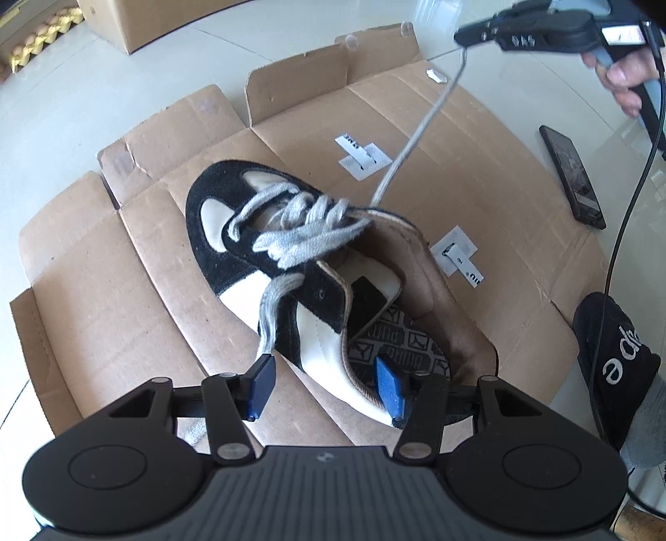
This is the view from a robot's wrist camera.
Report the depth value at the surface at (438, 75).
13.0 in
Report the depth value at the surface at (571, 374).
9.2 in
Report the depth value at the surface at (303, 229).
6.3 in
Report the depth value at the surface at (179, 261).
9.2 in
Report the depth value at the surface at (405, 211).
10.4 in
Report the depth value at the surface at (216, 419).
3.0 in
